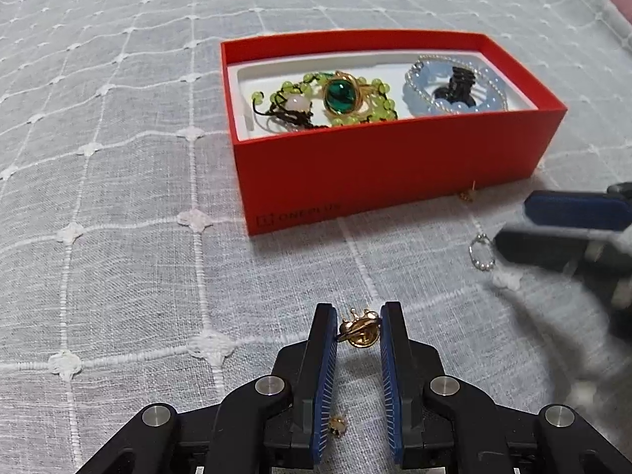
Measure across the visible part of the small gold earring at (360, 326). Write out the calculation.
Physical size ~ 1.4 cm
Edge pixels: (353, 346), (367, 308)
Size in the image = sqrt((367 - 353)**2 + (346 - 308)**2) = 40 px
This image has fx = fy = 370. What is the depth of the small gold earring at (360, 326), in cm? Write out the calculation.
Depth = focal length * physical size / size in the image = 370 * 1.4 / 40 = 12.9 cm
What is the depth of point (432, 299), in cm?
15.5
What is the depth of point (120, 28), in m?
0.312
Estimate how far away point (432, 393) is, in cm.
7.2
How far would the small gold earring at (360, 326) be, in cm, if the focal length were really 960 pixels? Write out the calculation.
Depth = focal length * physical size / size in the image = 960 * 1.4 / 40 = 33.6 cm
